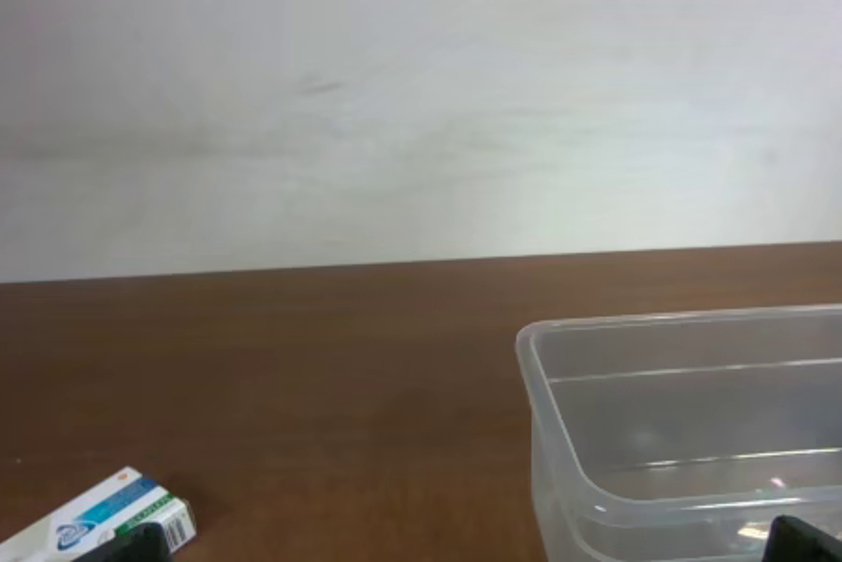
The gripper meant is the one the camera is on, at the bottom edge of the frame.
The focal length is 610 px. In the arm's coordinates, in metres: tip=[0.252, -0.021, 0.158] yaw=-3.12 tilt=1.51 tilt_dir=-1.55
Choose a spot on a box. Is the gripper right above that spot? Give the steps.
Box: pixel (128, 502)
Going straight down, the gripper lands: below the image
Gap right in the image: about -0.172 m
Gap up in the image: about 0.154 m
Image right, in the arm's axes = (cos(yaw), sin(yaw)) = (cos(-3.12), sin(-3.12)) = (-1.000, -0.022)
Image up, in the arm's axes = (-sin(yaw), cos(yaw)) = (0.022, -1.000)
Move = gap right * image right + gap up * image up = -0.172 * (-1.000, -0.022) + 0.154 * (0.022, -1.000) = (0.175, -0.150) m
Target = tip + move = (0.252, -0.021) + (0.175, -0.150) = (0.427, -0.171) m
Length of the move = sqrt(0.175^2 + (-0.150)^2) = 0.230 m
Lined up (within 0.02 m)? 0.230 >= 0.02, so no
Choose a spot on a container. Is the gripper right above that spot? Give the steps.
Container: pixel (726, 420)
Going straight down, the gripper lands: below the image
Gap right in the image: about 0.146 m
Gap up in the image: about 0.214 m
Image right, in the arm's axes = (cos(yaw), sin(yaw)) = (cos(-3.12), sin(-3.12)) = (-1.000, -0.022)
Image up, in the arm's axes = (-sin(yaw), cos(yaw)) = (0.022, -1.000)
Move = gap right * image right + gap up * image up = 0.146 * (-1.000, -0.022) + 0.214 * (0.022, -1.000) = (-0.141, -0.217) m
Target = tip + move = (0.252, -0.021) + (-0.141, -0.217) = (0.111, -0.238) m
Length of the move = sqrt((-0.141)^2 + (-0.217)^2) = 0.259 m
Lined up (within 0.02 m)? 0.259 >= 0.02, so no
